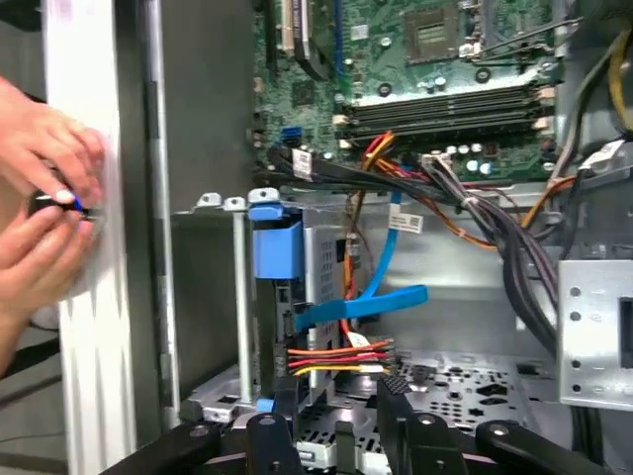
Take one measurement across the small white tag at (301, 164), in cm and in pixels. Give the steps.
Actual size: about 2.0 cm
Edges: (301, 150), (301, 177)
Apparent size = 177 - 150 = 27 px
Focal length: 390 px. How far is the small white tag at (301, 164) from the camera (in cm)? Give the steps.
Distance from the camera = focal length * actual size / apparent size = 390 * 2.0 / 27 = 28.9 cm
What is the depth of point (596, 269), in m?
0.156
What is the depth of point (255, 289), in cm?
21.8
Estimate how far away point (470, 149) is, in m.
0.299
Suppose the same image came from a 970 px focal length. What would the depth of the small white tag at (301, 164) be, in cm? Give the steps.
Distance from the camera = focal length * actual size / apparent size = 970 * 2.0 / 27 = 71.9 cm
